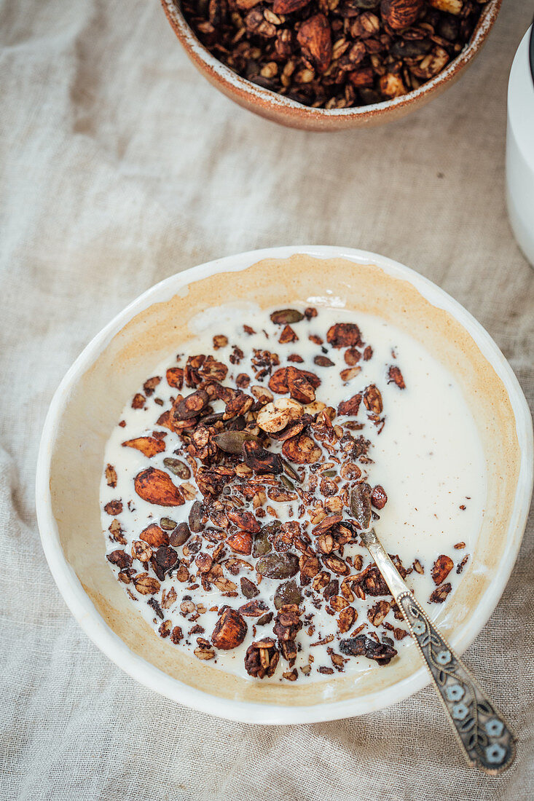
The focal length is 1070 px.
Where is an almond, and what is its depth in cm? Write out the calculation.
Position in the image: (316, 41)
Endpoints: (312, 17), (321, 71)
Span in pixels = √((321 - 312)² + (71 - 17)²) = 55 px
Physical span ≈ 2.0 cm
Depth = focal length · physical span / span in pixels = 1070 · 2.0 / 55 = 38.9 cm
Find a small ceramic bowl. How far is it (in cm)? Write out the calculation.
Position in the image: (173, 330)
Endpoints: (52, 571), (501, 359)
Span in pixels = √((501 - 52)² + (571 - 359)²) = 497 px
Physical span ≈ 17.3 cm
Depth = focal length · physical span / span in pixels = 1070 · 17.3 / 497 = 37.2 cm
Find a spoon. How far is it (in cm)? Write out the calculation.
Position in the image: (447, 674)
Endpoints: (351, 496), (503, 770)
Span in pixels = √((503 - 351)² + (770 - 496)²) = 313 px
Physical span ≈ 9.4 cm
Depth = focal length · physical span / span in pixels = 1070 · 9.4 / 313 = 32.1 cm
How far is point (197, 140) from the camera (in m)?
0.454
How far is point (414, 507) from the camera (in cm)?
36.9
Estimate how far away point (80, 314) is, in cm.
44.2
